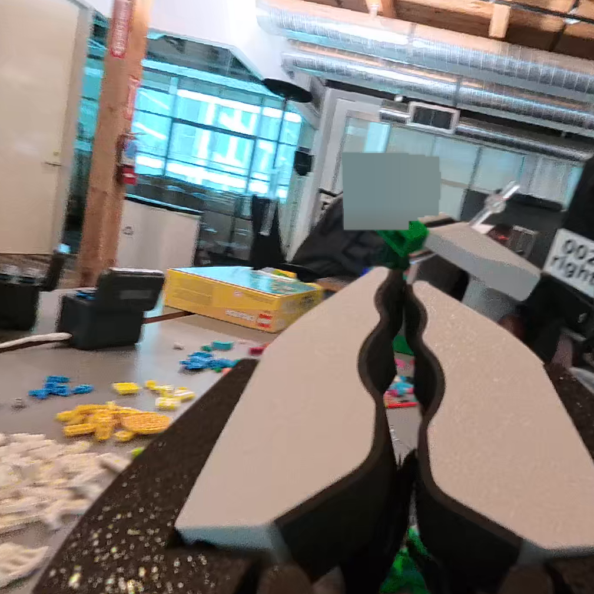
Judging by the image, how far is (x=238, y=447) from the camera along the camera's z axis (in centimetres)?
7.9

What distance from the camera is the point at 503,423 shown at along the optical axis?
74mm

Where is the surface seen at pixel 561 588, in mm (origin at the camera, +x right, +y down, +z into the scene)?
(33, 37, 52)

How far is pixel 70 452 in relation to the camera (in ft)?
1.086

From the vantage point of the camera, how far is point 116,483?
0.252ft

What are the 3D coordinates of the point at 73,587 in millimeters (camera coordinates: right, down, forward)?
(-26, 36, 63)

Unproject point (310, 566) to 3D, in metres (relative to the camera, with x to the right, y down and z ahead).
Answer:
(0.002, 0.039, 0.067)

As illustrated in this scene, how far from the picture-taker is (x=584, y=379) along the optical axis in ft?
1.094

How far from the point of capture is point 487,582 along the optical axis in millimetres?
64

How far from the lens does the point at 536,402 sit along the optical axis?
7.7 centimetres

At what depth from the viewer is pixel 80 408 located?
38.2 centimetres

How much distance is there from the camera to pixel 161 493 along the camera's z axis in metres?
0.074
